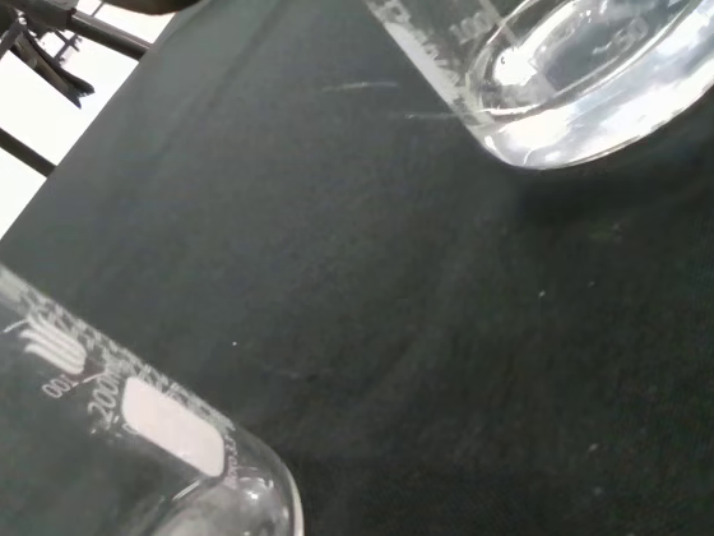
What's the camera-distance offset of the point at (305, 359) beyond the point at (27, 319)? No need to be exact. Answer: 7 cm.
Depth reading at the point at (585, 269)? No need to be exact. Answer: 13 cm.
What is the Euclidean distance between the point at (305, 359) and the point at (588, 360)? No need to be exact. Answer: 7 cm.
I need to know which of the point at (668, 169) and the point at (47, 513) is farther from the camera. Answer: The point at (668, 169).
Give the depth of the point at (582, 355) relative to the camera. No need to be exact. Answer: 12 cm.
